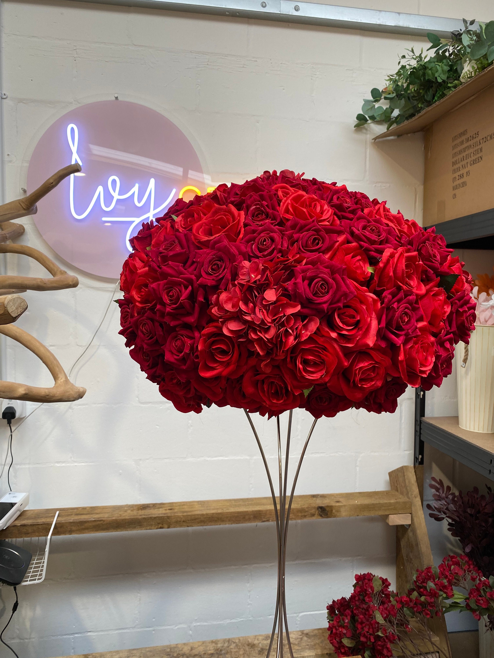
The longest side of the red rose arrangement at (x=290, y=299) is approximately 0.64 metres.
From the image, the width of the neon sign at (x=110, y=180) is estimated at 0.58 metres.
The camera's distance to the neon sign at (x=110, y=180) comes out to 2.11 metres.
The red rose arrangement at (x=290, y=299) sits 1.12 metres from the camera.
